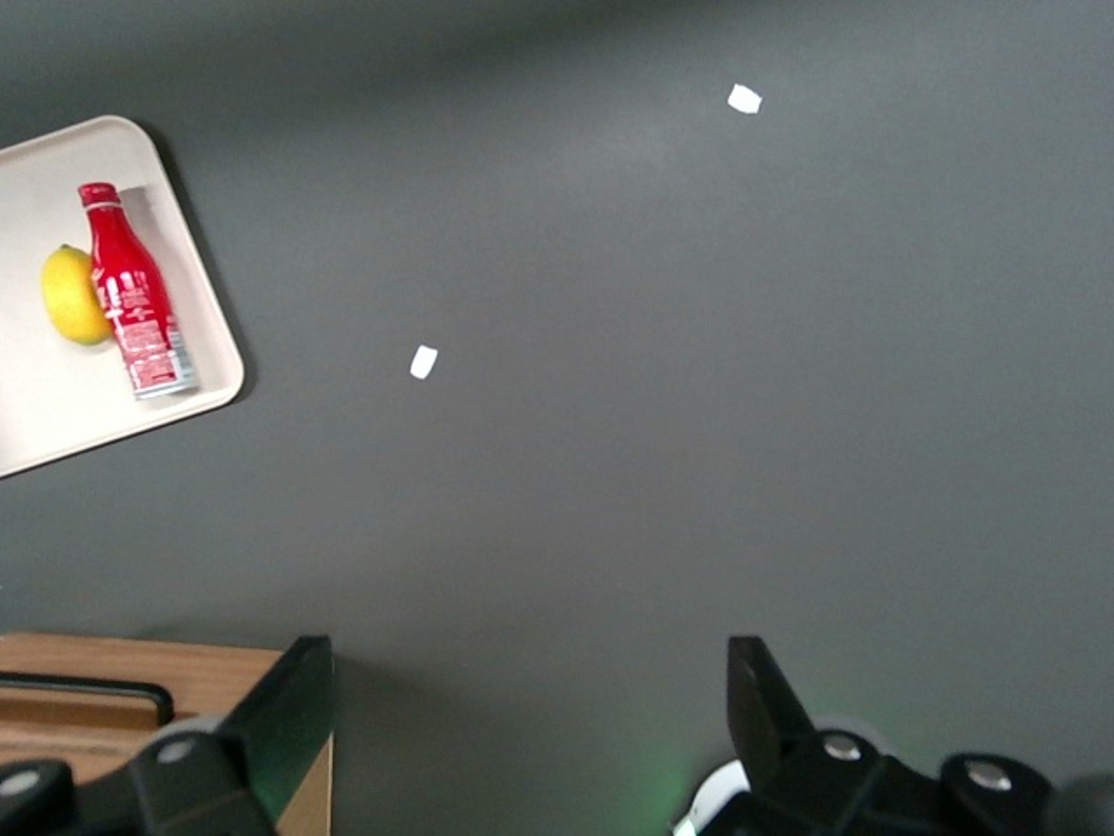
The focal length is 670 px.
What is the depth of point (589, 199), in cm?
60.8
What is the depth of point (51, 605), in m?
0.658
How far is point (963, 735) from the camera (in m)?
0.690
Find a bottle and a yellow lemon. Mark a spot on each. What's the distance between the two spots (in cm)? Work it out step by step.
Bottle: pixel (133, 296), depth ≈ 57.9 cm
Yellow lemon: pixel (75, 312), depth ≈ 57.4 cm
Difference in the image plane ≈ 4.9 cm
Depth difference = 57.9 - 57.4 = 0.5 cm
Total distance = √(difference in the image plane² + depth difference²) = √(4.9² + 0.5²) = 4.9 cm
